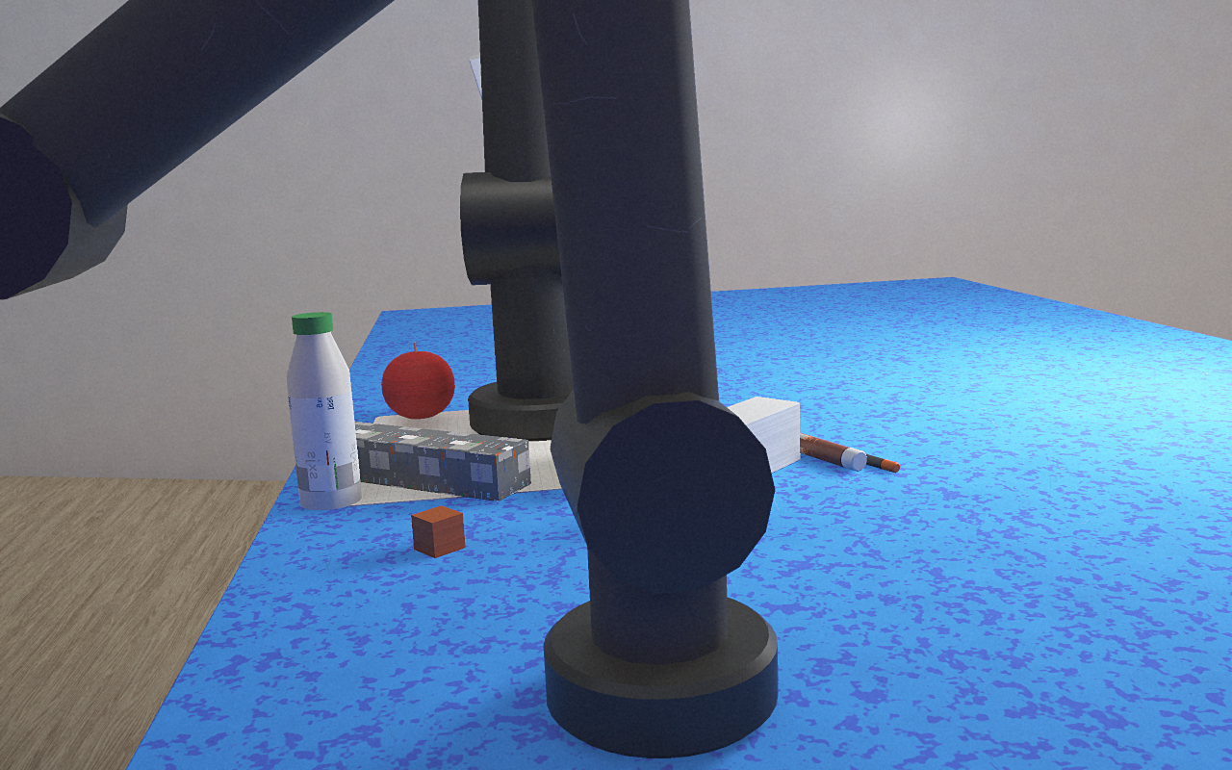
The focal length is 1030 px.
which is deeper the block near (x=438, y=531) or the box near (x=442, y=461) -> The box.
Depth estimate for the bottle near (x=321, y=417), please. A rough figure will do. -> ~79 cm.
For the log: distance between the block near (x=438, y=531) and the spot at pixel (x=903, y=69)? A rough figure will do. -> ~281 cm.
Let me know whether the spot at pixel (x=467, y=496) is farther from the camera than 60 cm. -> Yes.
How much further from the camera does the spot at pixel (x=1069, y=77) appear to be than the spot at pixel (x=459, y=415)? A rough figure will do. -> ~195 cm.
What's the z-distance of the spot at pixel (x=1044, y=247) from the camera? A rough figure will do. -> ~315 cm.
nearer the camera? the spot at pixel (x=1205, y=471) or the spot at pixel (x=903, y=69) -> The spot at pixel (x=1205, y=471).
